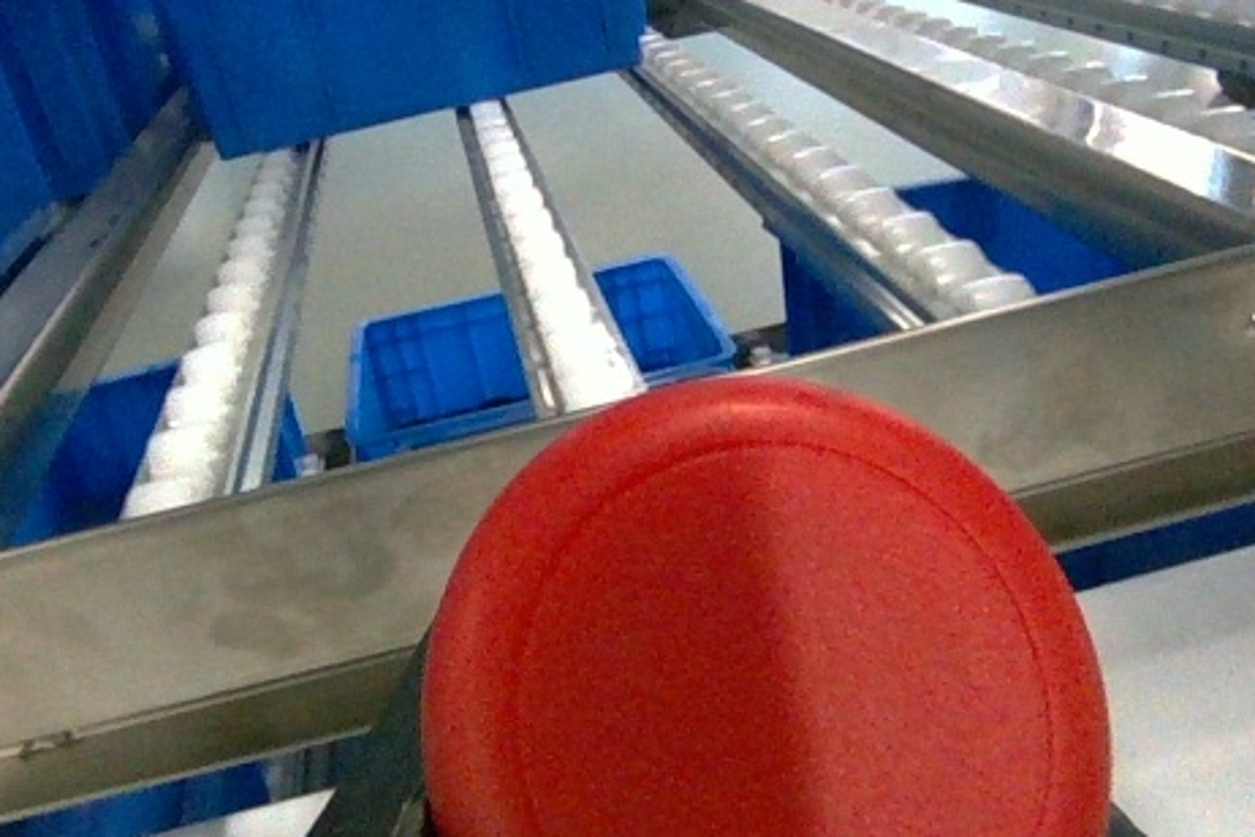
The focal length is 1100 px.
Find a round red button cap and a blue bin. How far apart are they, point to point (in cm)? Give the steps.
Round red button cap: at (764, 699), depth ~ 6.2 cm
Blue bin: at (408, 362), depth ~ 137.0 cm
Offset in the image plane ~ 20.3 cm
Depth offset = 137.0 - 6.2 = 130.8 cm
Total distance = sqrt(offset in the image plane**2 + depth offset**2) = sqrt(20.3**2 + 130.8**2) = 132.4 cm
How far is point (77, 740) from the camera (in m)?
0.333
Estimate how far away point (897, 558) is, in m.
0.065
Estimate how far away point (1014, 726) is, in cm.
6.2
